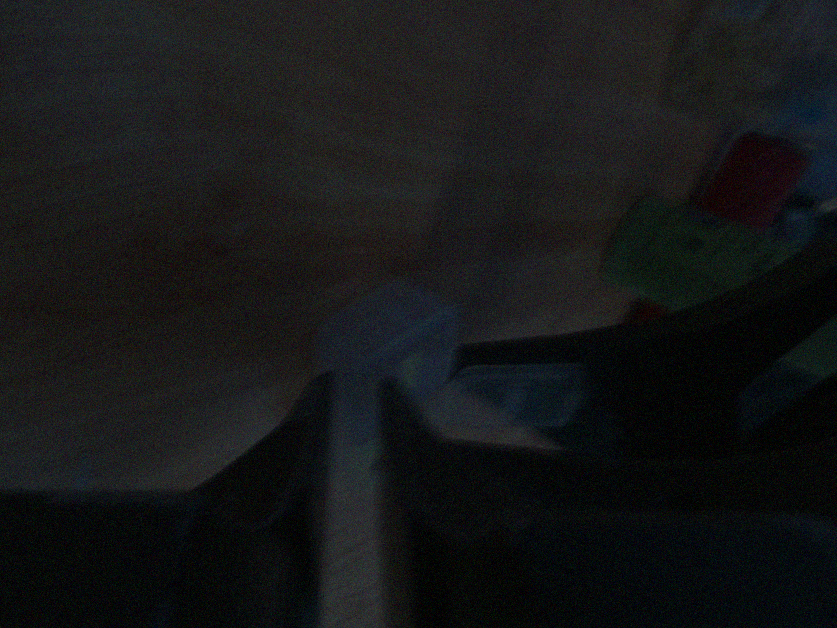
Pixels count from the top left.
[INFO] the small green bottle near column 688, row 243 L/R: right
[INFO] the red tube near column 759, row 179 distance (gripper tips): 30 cm
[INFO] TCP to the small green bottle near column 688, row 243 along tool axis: 11 cm
